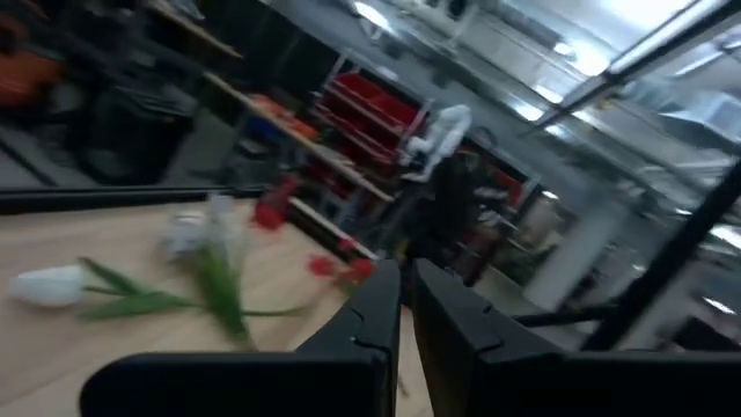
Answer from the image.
With respect to the gripper tips, the lateral displacement of the lavender spray at <204, 232> is 8.4 in to the left.
With respect to the gripper tips, the lateral displacement of the white bud at <48, 284> is 10.1 in to the left.
The approach depth from the fingertips to the lavender spray at <204, 232> is about 12.5 in.
The gripper's remaining advance to be level with the white bud at <48, 284> is 5.8 in.
For the jaws to point directly at the white bud at <48, 284>, the camera frame direction is down.
